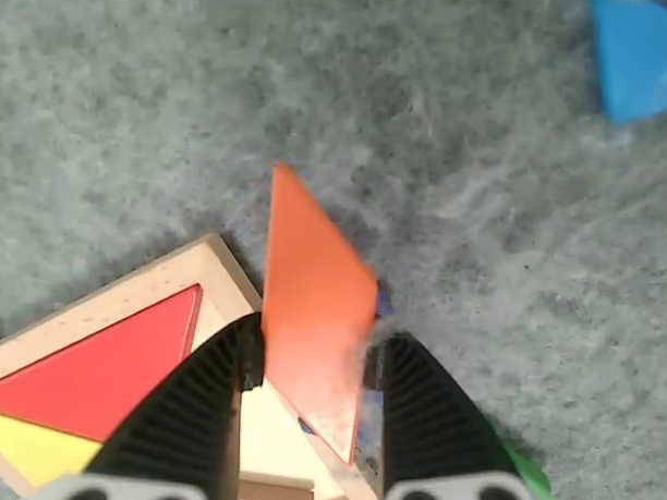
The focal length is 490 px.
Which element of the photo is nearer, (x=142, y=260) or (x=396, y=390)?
(x=396, y=390)

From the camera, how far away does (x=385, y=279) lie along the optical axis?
0.151m

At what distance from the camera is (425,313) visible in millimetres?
154

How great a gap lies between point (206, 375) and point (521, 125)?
3.91 inches

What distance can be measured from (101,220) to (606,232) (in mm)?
149

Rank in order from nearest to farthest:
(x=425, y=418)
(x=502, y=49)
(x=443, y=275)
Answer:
(x=425, y=418), (x=502, y=49), (x=443, y=275)

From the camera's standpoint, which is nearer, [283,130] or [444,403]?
[444,403]

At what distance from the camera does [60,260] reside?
162 millimetres

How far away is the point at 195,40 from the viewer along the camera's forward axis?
130 millimetres

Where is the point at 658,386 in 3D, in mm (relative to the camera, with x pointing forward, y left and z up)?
(155, -104, -43)

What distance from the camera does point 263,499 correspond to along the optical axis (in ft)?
0.606

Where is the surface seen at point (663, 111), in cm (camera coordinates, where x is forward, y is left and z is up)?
(12.3, -8.3, 3.5)

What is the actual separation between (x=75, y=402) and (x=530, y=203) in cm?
15.8

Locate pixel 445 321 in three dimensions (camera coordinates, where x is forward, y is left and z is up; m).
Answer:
(0.155, -0.035, -0.023)

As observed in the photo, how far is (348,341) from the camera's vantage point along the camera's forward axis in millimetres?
122

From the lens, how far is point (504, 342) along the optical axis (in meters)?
0.155

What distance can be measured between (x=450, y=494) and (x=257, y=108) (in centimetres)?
10.4

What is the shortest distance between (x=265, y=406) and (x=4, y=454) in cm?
9.7

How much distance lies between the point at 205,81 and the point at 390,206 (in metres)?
0.061

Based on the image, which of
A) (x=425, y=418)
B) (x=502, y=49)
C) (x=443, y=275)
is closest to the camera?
(x=425, y=418)

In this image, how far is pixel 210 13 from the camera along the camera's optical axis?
127 mm

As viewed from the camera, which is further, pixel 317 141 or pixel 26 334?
pixel 26 334

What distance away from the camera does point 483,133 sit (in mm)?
131
